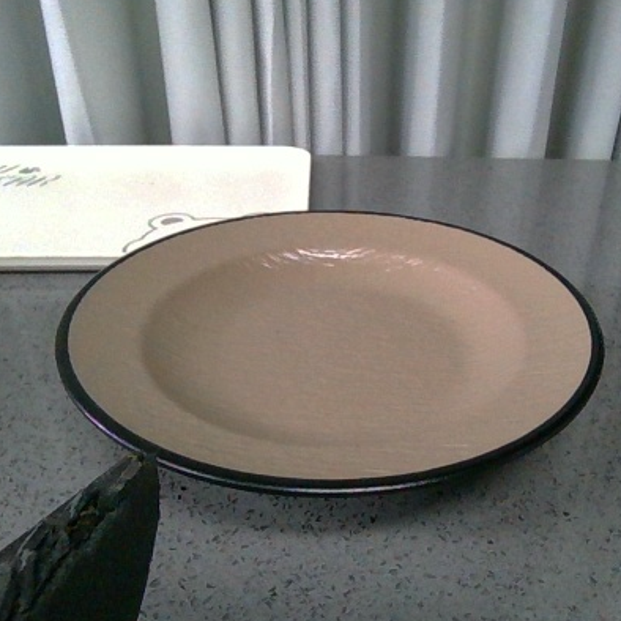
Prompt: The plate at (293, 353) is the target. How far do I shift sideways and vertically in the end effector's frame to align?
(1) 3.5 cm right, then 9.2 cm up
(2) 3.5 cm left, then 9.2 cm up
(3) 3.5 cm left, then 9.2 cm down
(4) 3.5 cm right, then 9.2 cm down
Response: (3)

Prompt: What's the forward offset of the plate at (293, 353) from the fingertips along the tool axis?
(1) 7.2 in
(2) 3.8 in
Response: (1)

